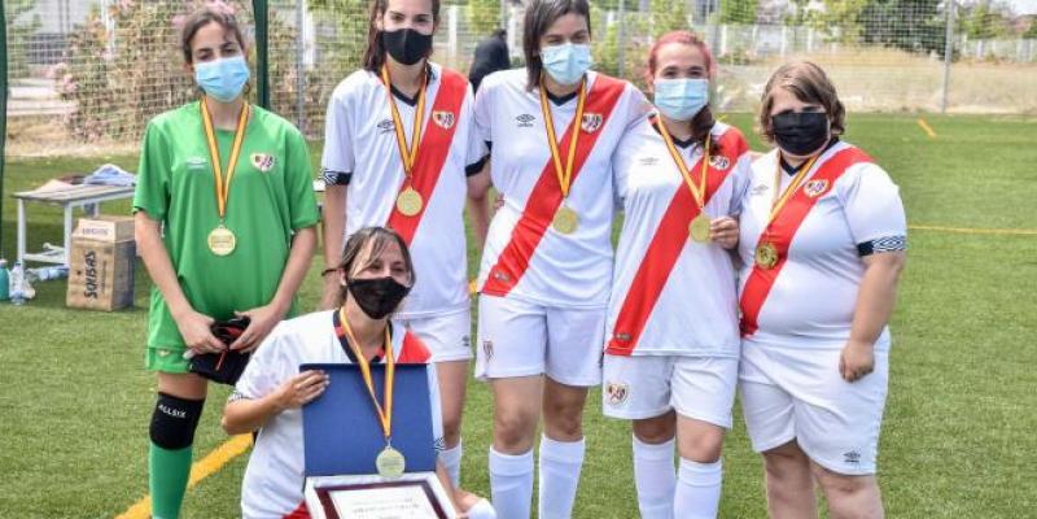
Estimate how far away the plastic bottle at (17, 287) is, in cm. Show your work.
Edges: (16, 264), (16, 304)
Physical size ≈ 26.0 cm
Apparent size = 304 − 264 = 40 px
Focal length ≈ 1300 px
Distance from the camera = focal length × physical size ÷ apparent size = 1300 × 26.0 ÷ 40 = 845.0 cm
